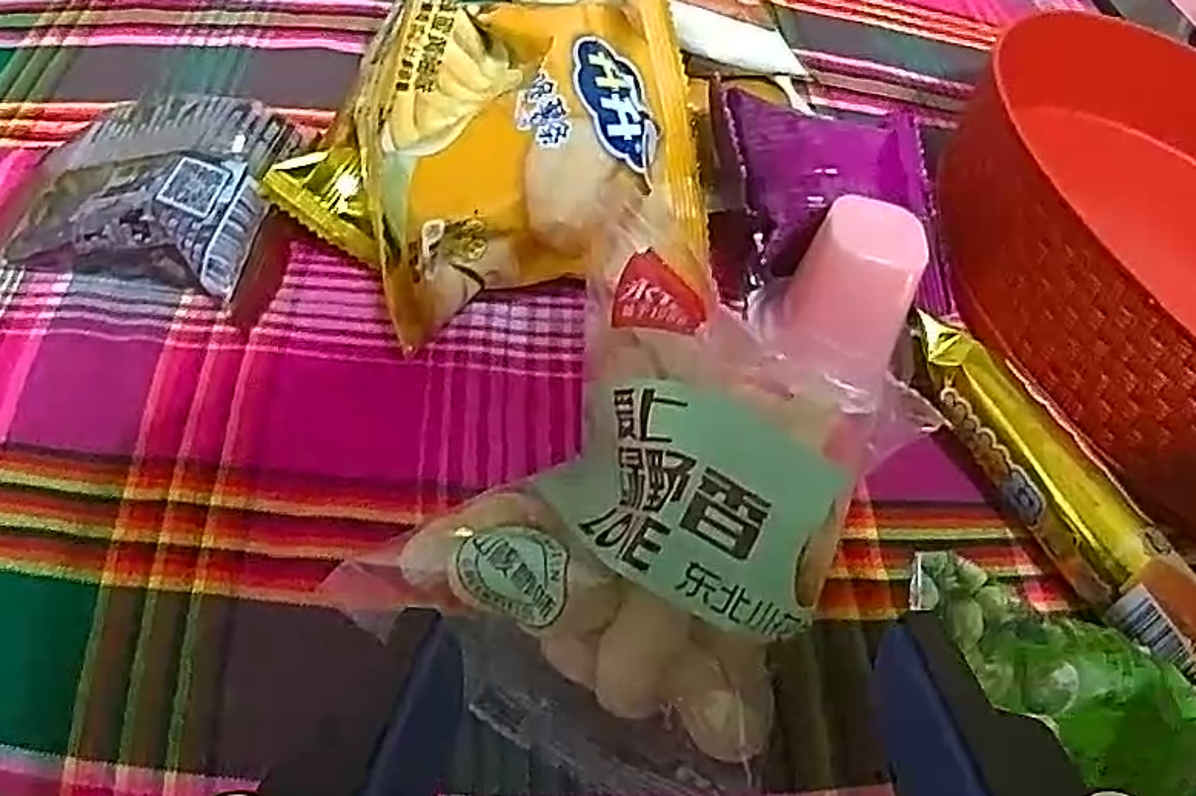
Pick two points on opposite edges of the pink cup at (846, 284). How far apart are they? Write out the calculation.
Actual size ≈ 2.9 cm
Edge pixels: (801, 259), (906, 318)
Size in the image = sqrt((906 - 801)^2 + (318 - 259)^2) = 120 px
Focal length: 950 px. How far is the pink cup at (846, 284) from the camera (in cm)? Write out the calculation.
Depth = focal length * actual size / size in the image = 950 * 2.9 / 120 = 23.0 cm
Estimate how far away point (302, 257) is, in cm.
22.8
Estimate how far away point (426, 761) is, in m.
0.10
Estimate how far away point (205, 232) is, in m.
0.20
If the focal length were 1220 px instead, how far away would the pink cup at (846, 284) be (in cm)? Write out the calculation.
Depth = focal length * actual size / size in the image = 1220 * 2.9 / 120 = 29.5 cm
